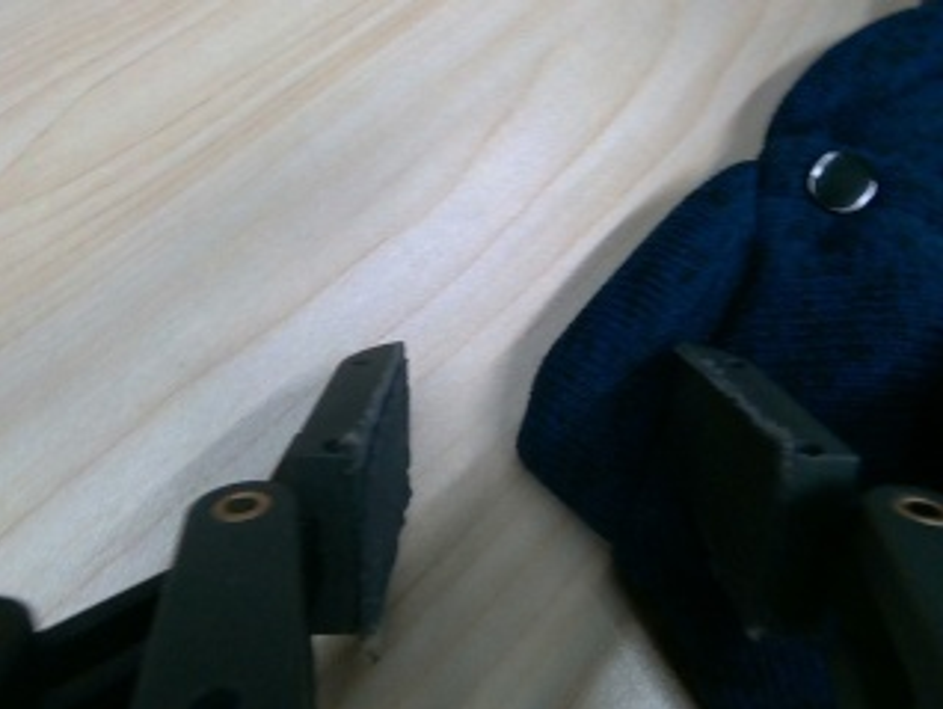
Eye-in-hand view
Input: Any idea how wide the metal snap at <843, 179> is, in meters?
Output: about 0.012 m
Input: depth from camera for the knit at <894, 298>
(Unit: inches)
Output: about 3.7 in
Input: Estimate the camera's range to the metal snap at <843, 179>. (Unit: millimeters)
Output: about 106 mm
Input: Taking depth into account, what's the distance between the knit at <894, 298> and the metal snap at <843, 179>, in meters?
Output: about 0.025 m
